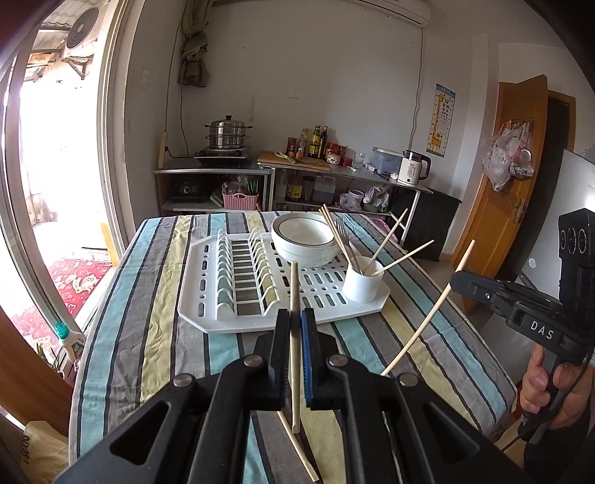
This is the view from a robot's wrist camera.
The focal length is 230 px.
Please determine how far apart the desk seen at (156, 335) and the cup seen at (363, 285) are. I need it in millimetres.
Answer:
354 millimetres
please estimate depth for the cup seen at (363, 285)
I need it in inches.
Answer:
15.2 inches
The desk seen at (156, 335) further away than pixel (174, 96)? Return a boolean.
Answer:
False
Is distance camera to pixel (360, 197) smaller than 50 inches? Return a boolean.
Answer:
False
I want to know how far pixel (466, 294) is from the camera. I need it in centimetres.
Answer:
14.8 centimetres
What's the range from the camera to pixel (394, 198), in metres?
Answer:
1.757 metres
